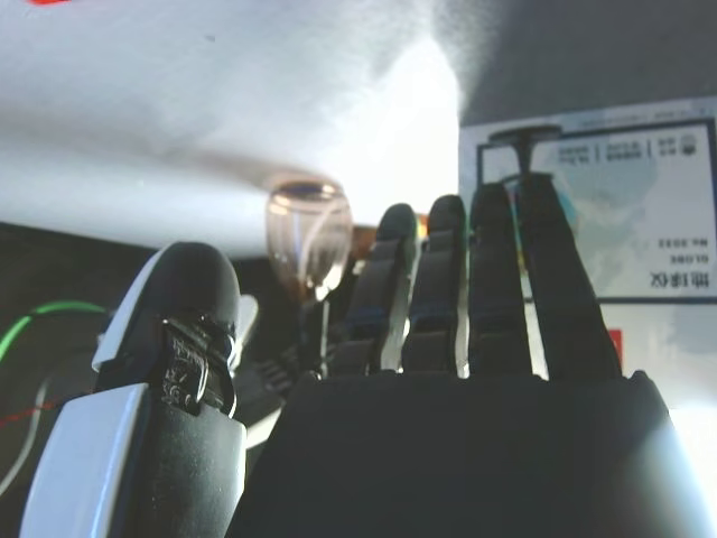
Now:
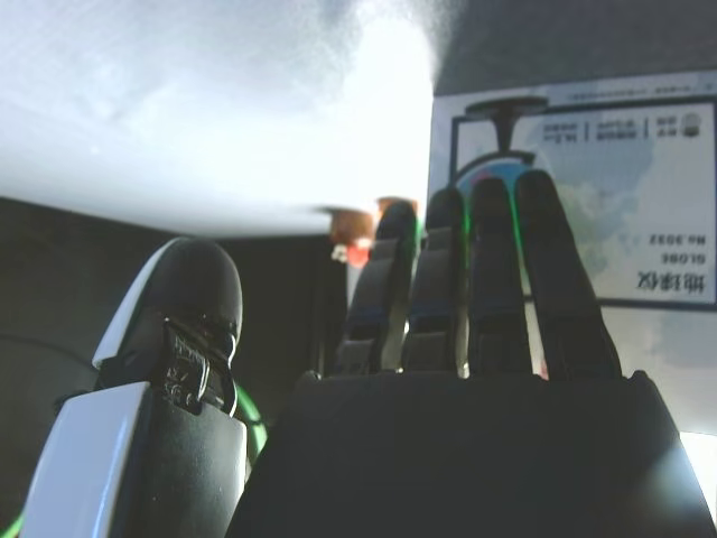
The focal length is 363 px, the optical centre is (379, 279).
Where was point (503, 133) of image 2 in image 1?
[523, 157]
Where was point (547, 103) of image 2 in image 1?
[561, 130]
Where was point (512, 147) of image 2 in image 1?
[532, 169]
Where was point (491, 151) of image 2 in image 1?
[513, 173]
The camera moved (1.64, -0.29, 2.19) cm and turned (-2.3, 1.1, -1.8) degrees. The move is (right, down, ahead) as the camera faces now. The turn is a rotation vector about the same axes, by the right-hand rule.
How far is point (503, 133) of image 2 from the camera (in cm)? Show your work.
Same point in image 1: (523, 157)
Lens distortion: small
Corrected for the turn = (523, 157) rotated by (2.3, -1.1, 1.8) degrees = (521, 146)
Disparity in x = 521 − 503 = 18 px
Pixels from centre = 521 − 379 = 142 px
Depth = (focal length × move right − pixels from centre × move ahead) / disparity = (363 × 1.64 − 142 × 2.19) / 18 = (595.32 − 310.98) / 18 = 284.34 / 18 = 15.8 cm
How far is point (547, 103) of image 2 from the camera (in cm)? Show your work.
Same point in image 1: (561, 130)
Lens distortion: small
Corrected for the turn = (561, 130) rotated by (2.3, -1.1, 1.8) degrees = (560, 120)
Disparity in y = 120 − 103 = 17 px
Pixels from centre = 120 − 279 = -159 px
Depth = (focal length × move down − pixels from centre × move ahead) / disparity = (363 × (-0.29) − (-159) × 2.19) / 17 = (-105.27 − (-348.21)) / 17 = 242.94 / 17 = 14.3 cm
